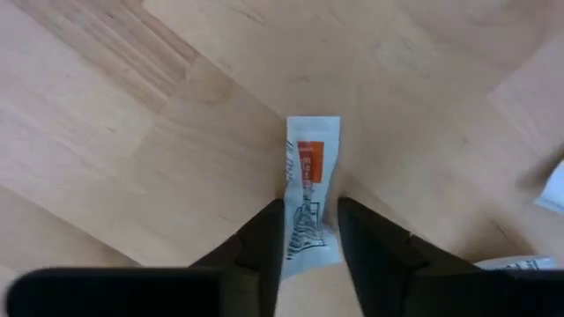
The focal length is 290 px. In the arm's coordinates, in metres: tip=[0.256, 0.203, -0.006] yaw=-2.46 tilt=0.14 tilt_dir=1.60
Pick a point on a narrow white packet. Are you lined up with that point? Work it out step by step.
Narrow white packet: at (314, 167)
Where the gripper would land: (310, 208)
Error right in the picture: about 0.000 m
Error up in the picture: about 0.019 m
Picture right, in the arm's axes = (cos(yaw), sin(yaw)) = (cos(-2.46), sin(-2.46)) = (-0.777, -0.630)
Picture up, in the arm's axes = (-sin(yaw), cos(yaw)) = (0.630, -0.777)
Move = error right * picture right + error up * picture up = 0.000 * (-0.777, -0.630) + 0.019 * (0.630, -0.777) = (0.012, -0.015) m
Goal = tip + move = (0.256, 0.203) + (0.012, -0.015) = (0.268, 0.188) m
Length of the move = sqrt(0.012^2 + (-0.015)^2) = 0.019 m
Lined up (within 0.02 m)? 0.019 < 0.02, so yes
